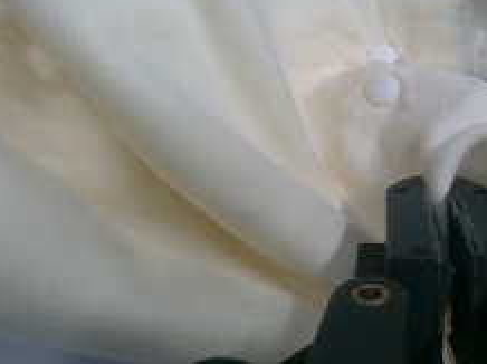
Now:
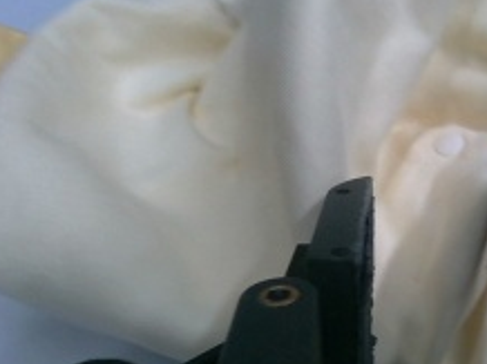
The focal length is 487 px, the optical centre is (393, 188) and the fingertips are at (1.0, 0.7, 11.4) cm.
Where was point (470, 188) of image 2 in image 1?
[420, 147]
